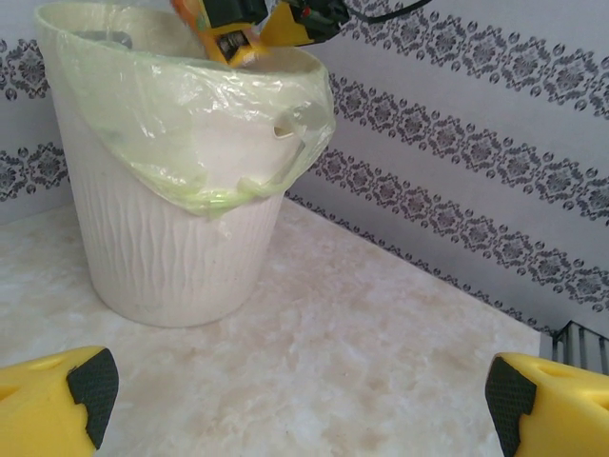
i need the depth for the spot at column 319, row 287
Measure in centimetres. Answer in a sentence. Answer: Relative to the camera, the spot at column 319, row 287 sits at a depth of 55.6 centimetres.
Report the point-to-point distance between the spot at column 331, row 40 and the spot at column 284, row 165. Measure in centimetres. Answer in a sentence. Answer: Measured in 3D, the distance from the spot at column 331, row 40 to the spot at column 284, row 165 is 42.1 centimetres.
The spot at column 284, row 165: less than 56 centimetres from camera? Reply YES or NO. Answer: YES
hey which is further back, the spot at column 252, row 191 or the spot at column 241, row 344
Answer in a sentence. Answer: Depth comparison of the spot at column 252, row 191 and the spot at column 241, row 344: the farther is the spot at column 241, row 344.
